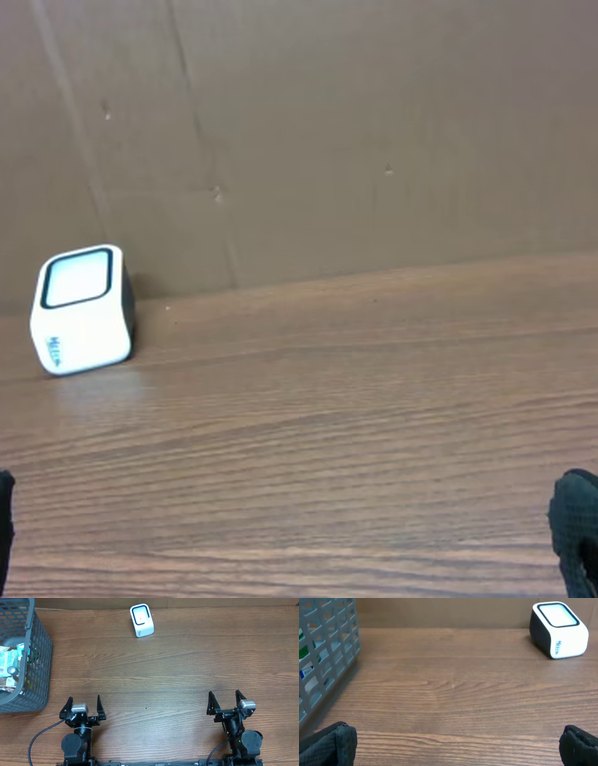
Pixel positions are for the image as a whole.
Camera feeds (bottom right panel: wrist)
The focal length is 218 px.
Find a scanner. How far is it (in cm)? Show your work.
Location: (559, 630)
Opposite edges: (529, 630), (587, 630)
Span in the image = 587 - 529 = 58 px
Real span: about 12.3 cm
Depth = focal length * real span / span in the image = 218 * 12.3 / 58 = 46.2 cm
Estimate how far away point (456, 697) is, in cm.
36.6
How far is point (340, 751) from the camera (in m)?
0.087
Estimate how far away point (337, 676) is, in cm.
34.7
